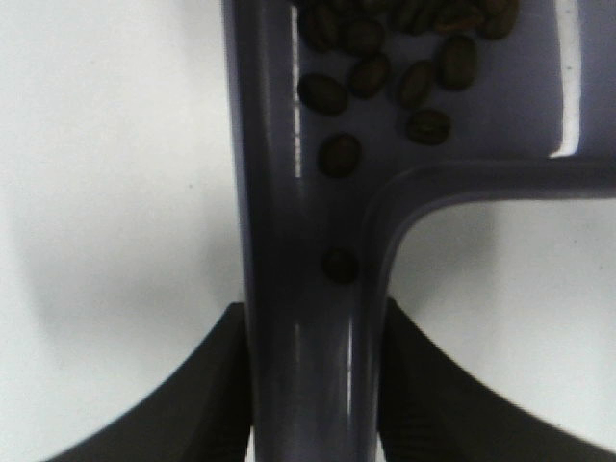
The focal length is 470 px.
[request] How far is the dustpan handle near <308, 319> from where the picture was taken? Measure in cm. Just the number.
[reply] 13.6
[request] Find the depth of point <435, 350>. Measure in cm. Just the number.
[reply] 9.3
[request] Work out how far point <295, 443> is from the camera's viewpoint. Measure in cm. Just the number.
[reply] 14.5
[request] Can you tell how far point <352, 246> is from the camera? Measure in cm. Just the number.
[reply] 13.1
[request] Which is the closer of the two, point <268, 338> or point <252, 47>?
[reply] point <252, 47>
